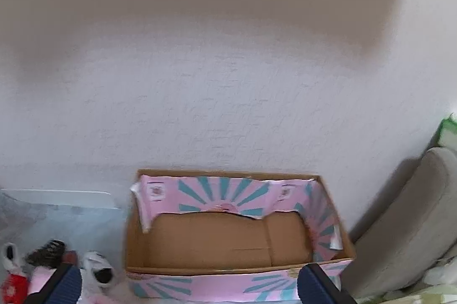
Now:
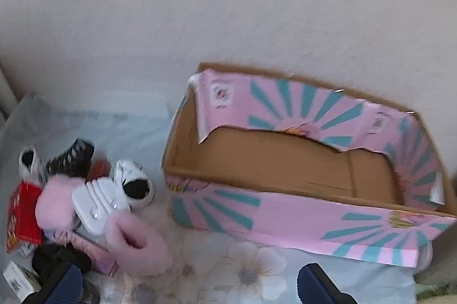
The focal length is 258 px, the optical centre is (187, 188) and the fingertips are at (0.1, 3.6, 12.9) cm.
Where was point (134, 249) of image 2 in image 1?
out of view
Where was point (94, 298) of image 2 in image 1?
out of view
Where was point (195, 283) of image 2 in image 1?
out of view
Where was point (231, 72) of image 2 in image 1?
[162, 175]
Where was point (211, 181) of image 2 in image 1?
[157, 273]
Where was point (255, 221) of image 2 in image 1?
[192, 290]
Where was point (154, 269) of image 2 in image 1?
out of view
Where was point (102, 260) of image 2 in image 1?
out of view
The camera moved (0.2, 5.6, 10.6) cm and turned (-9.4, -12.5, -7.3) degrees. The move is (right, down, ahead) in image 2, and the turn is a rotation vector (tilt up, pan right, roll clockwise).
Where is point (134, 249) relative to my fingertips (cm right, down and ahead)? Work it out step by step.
In image 1: out of view, so can't triangulate
Depth by eye ≈ 24.4 cm
Right of the camera ≈ -5.2 cm
Down from the camera ≈ 6.0 cm
Offset = (right, down, depth) - fingertips = (-5.2, 6.0, 24.4) - (0.1, 3.6, 12.9) = (-5.3, 2.4, 11.5) cm
Would the fingertips close on that exact spot? no
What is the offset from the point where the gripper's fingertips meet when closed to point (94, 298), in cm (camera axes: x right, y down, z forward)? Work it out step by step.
In image 1: out of view, so can't triangulate
Depth by eye ≈ 23.3 cm
Right of the camera ≈ -9.4 cm
Down from the camera ≈ 11.1 cm
Offset = (right, down, depth) - fingertips = (-9.4, 11.1, 23.3) - (0.1, 3.6, 12.9) = (-9.5, 7.5, 10.4) cm
Would the fingertips close on that exact spot? no
